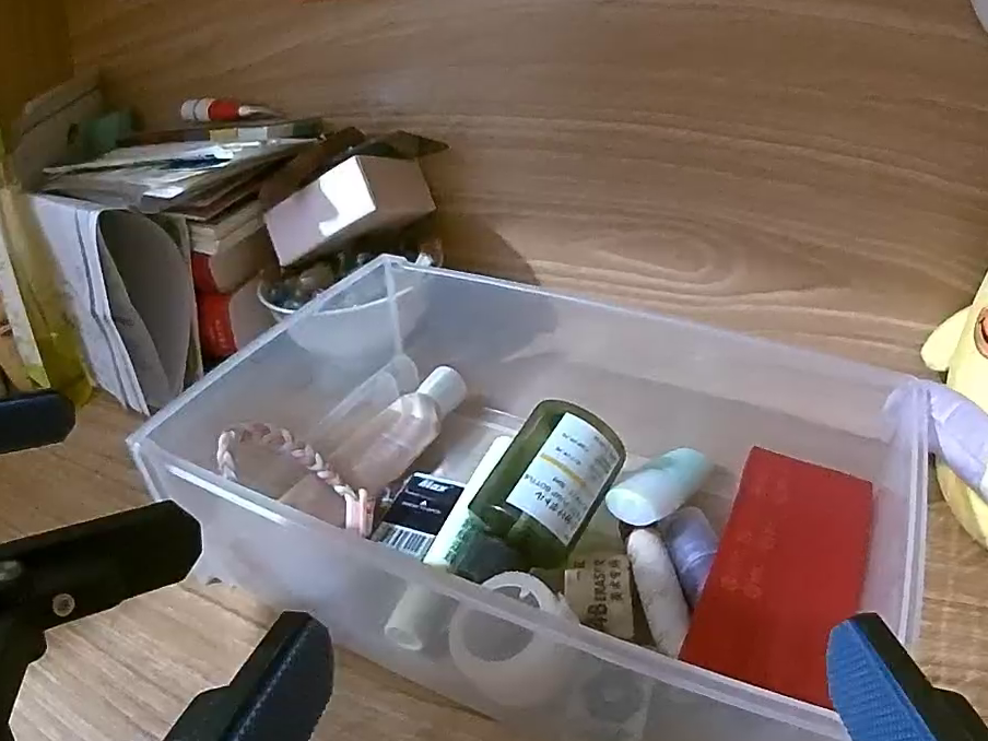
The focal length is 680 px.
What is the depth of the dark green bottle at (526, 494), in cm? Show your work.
Real size ~ 3.9 cm
Edges: (491, 474), (585, 528)
Size in pixels = sqrt((585 - 491)**2 + (528 - 474)**2) = 108 px
Distance from the camera = focal length * real size / size in pixels = 680 * 3.9 / 108 = 24.6 cm
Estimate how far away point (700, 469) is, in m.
0.288
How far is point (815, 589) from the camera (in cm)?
21.5
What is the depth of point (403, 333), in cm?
33.8
